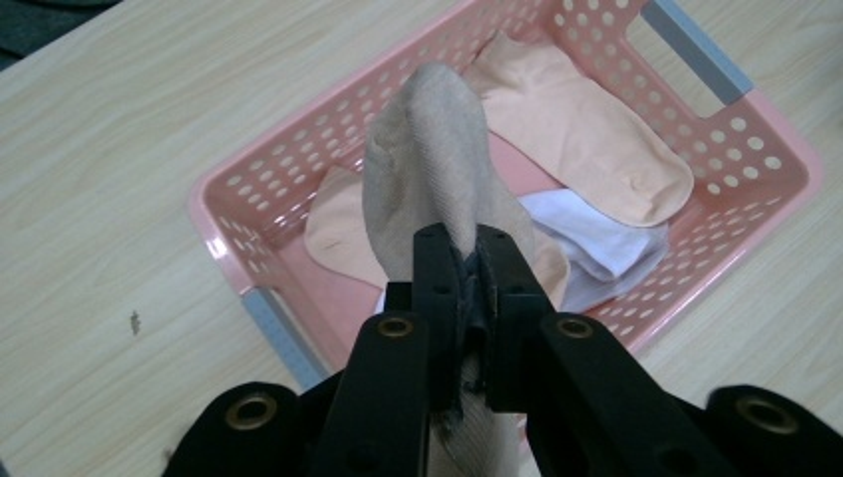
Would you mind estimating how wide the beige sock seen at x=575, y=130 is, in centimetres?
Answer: Something like 7.6cm.
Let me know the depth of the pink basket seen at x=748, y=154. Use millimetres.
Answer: It's 264mm away.
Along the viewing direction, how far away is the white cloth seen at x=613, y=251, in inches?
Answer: The camera is 10.8in from the white cloth seen at x=613, y=251.
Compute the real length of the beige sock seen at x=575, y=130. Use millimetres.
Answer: Somewhere around 176mm.
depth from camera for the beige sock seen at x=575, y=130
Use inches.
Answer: Approximately 12.7in.
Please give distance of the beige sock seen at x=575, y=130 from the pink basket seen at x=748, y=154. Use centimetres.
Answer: ~10.8cm
